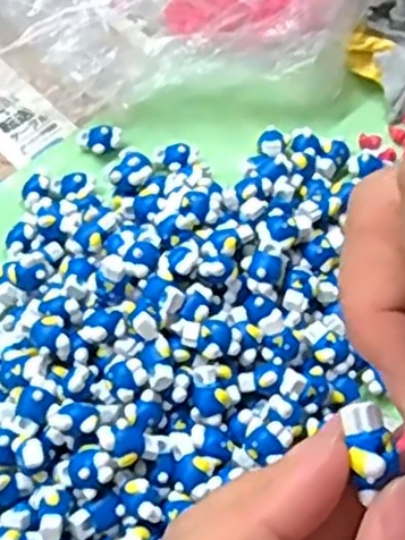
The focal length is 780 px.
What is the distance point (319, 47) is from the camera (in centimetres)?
36.4

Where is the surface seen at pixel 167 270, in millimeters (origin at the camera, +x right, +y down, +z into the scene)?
(-14, 0, 307)

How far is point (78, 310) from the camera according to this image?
30.9cm

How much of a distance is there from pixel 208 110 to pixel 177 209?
0.090m

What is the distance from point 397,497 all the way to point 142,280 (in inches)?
6.51

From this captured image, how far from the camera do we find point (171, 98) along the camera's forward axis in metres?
0.396

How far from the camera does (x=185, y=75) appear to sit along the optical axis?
14.77 inches

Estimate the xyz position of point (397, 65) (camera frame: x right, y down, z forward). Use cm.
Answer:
(9.6, -10.1, 37.6)

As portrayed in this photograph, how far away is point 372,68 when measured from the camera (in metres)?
0.385

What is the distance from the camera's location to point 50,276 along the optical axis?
12.67 inches

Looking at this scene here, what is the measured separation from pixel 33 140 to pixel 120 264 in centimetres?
12.1

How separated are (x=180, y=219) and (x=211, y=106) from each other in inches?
3.87

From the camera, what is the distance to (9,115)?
0.399 meters

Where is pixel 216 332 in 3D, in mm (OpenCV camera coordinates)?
(5, 24, 294)

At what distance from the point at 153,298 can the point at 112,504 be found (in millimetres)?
77

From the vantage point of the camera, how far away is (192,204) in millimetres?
328

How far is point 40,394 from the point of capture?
288 millimetres

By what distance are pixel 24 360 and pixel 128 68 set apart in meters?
0.162
